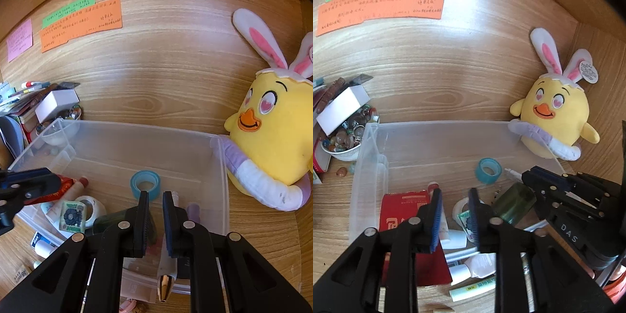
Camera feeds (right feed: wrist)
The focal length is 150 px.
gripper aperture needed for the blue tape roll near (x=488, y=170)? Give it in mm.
38
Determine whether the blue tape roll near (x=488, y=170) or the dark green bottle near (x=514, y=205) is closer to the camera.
dark green bottle
